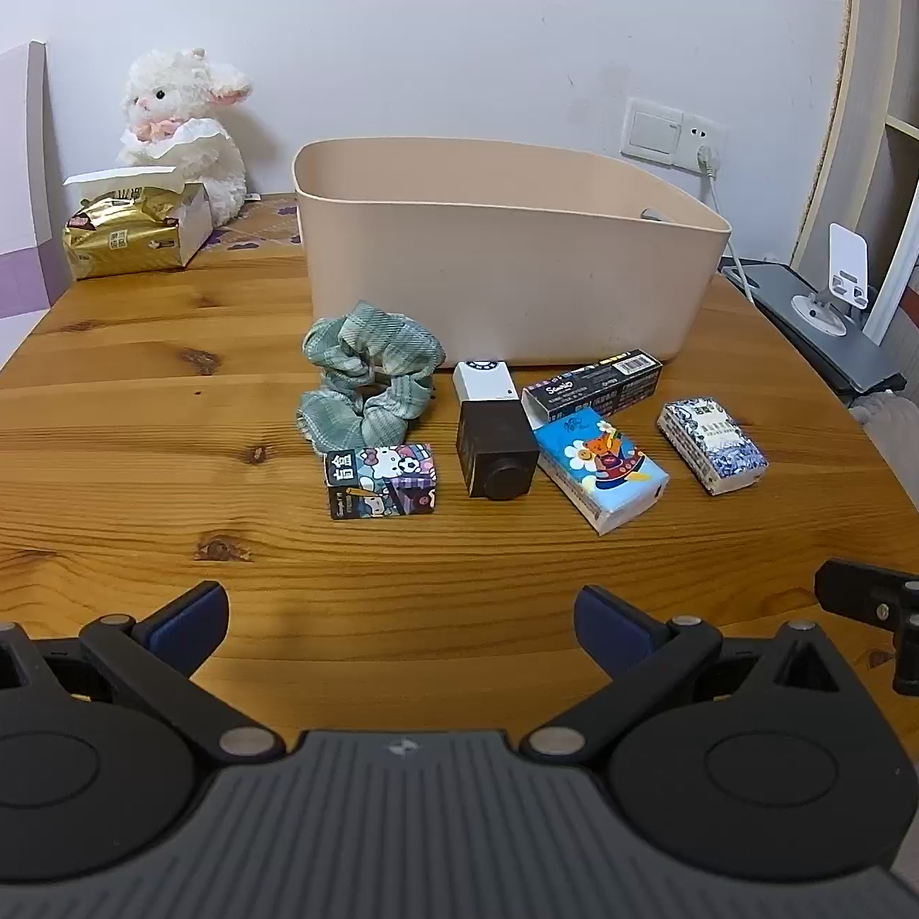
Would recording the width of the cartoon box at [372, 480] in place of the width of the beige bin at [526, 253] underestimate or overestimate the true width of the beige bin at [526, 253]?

Underestimate

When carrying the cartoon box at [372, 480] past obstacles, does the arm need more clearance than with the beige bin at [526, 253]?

No

